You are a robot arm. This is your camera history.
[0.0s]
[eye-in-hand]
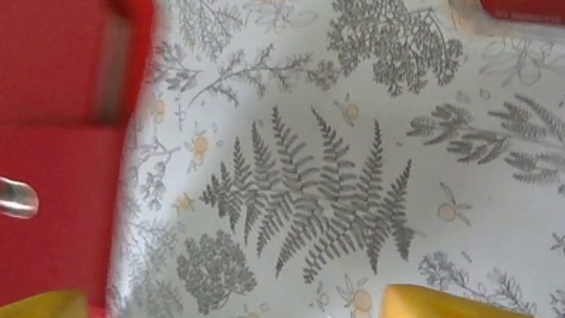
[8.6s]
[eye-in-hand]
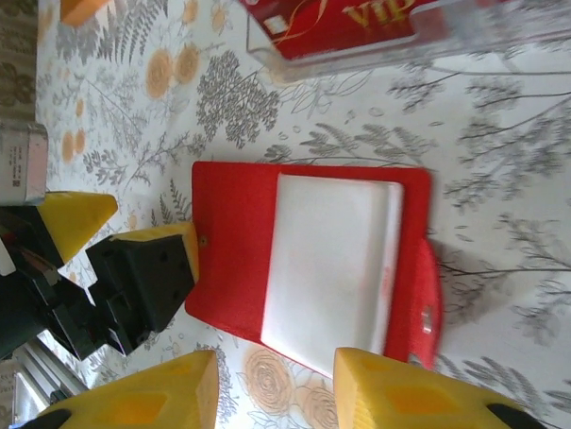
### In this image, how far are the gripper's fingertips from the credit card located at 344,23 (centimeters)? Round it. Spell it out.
Fifteen centimetres.

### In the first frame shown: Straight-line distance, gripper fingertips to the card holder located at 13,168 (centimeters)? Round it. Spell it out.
Seven centimetres.

